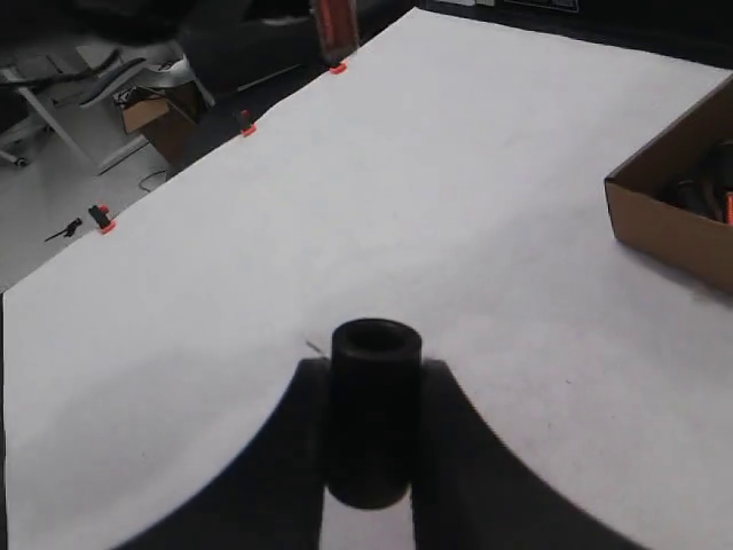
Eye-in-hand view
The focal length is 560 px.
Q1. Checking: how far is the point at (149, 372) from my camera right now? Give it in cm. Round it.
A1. It's 43cm away.

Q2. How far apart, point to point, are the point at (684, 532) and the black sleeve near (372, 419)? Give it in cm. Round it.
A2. About 20cm.

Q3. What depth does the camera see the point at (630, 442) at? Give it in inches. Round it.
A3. Approximately 10in.

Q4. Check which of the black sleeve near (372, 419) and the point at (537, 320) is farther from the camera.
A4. The point at (537, 320) is deeper.

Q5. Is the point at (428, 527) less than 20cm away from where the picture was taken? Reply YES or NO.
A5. YES.

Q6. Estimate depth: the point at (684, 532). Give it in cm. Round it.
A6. Depth: 23cm.

